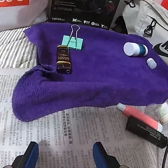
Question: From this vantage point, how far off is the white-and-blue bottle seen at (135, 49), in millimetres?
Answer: 294 millimeters

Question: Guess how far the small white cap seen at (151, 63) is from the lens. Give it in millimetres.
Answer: 303 millimeters

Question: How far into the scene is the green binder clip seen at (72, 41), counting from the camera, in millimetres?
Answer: 255 millimeters

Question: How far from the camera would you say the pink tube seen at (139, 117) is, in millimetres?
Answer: 169 millimeters

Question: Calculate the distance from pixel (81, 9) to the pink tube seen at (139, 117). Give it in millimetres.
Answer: 355 millimeters

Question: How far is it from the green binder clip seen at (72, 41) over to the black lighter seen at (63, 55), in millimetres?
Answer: 56 millimeters

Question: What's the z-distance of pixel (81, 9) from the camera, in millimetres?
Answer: 359 millimeters

